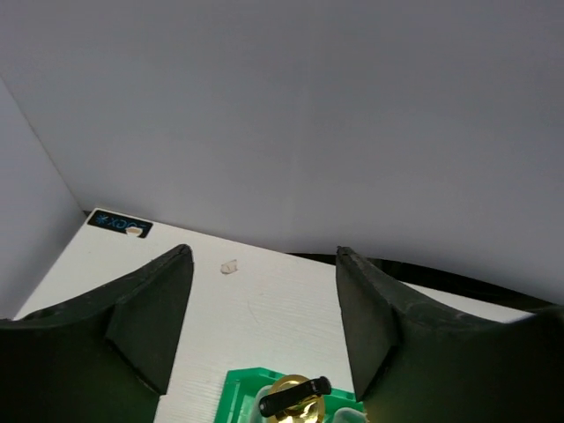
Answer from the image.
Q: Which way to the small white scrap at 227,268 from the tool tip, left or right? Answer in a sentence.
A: The lateral correction needed for the small white scrap at 227,268 is to the left.
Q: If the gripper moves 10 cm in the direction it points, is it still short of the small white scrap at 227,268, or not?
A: Yes
